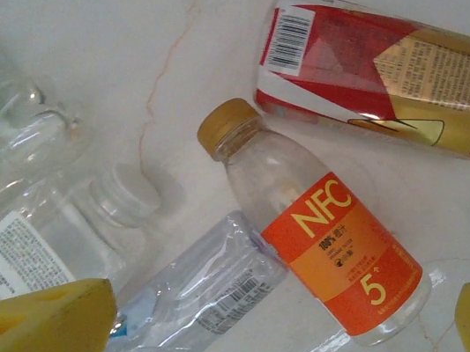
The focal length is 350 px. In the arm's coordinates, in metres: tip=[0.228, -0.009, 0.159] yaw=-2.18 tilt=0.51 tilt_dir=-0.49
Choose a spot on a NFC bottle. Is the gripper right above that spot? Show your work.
NFC bottle: pixel (339, 253)
Where the gripper would land: (295, 242)
Offset right in the image: about 0.023 m
Offset up in the image: about -0.005 m
Image right, in the arm's axes = (cos(yaw), sin(yaw)) = (cos(-2.18), sin(-2.18)) = (-0.572, -0.820)
Image up, in the arm's axes = (-sin(yaw), cos(yaw)) = (0.820, -0.572)
Move = offset right * image right + offset up * image up = 0.023 * (-0.572, -0.820) + (-0.005) * (0.820, -0.572) = (-0.017, -0.016) m
New position = tip + move = (0.228, -0.009) + (-0.017, -0.016) = (0.211, -0.025) m
Distance to move = sqrt((-0.017)^2 + (-0.016)^2) = 0.023 m
Lined up (within 0.02 m)? 0.023 >= 0.02, so no
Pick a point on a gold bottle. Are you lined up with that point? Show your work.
Gold bottle: pixel (397, 72)
Where the gripper would land: (295, 242)
Offset right in the image: about 0.051 m
Offset up in the image: about 0.088 m
Image right, in the arm's axes = (cos(yaw), sin(yaw)) = (cos(-2.18), sin(-2.18)) = (-0.572, -0.820)
Image up, in the arm's axes = (-sin(yaw), cos(yaw)) = (0.820, -0.572)
Move = offset right * image right + offset up * image up = 0.051 * (-0.572, -0.820) + 0.088 * (0.820, -0.572) = (0.043, -0.092) m
New position = tip + move = (0.228, -0.009) + (0.043, -0.092) = (0.271, -0.101) m
Distance to move = sqrt(0.043^2 + (-0.092)^2) = 0.102 m
Lined up (within 0.02 m)? 0.102 >= 0.02, so no
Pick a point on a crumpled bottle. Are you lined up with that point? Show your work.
Crumpled bottle: pixel (190, 301)
Where the gripper would land: (295, 242)
Offset right in the image: about -0.063 m
Offset up in the image: about -0.038 m
Image right, in the arm's axes = (cos(yaw), sin(yaw)) = (cos(-2.18), sin(-2.18)) = (-0.572, -0.820)
Image up, in the arm's axes = (-sin(yaw), cos(yaw)) = (0.820, -0.572)
Move = offset right * image right + offset up * image up = -0.063 * (-0.572, -0.820) + (-0.038) * (0.820, -0.572) = (0.005, 0.073) m
New position = tip + move = (0.228, -0.009) + (0.005, 0.073) = (0.233, 0.064) m
Distance to move = sqrt(0.005^2 + 0.073^2) = 0.073 m
Lined up (within 0.02 m)? 0.073 >= 0.02, so no
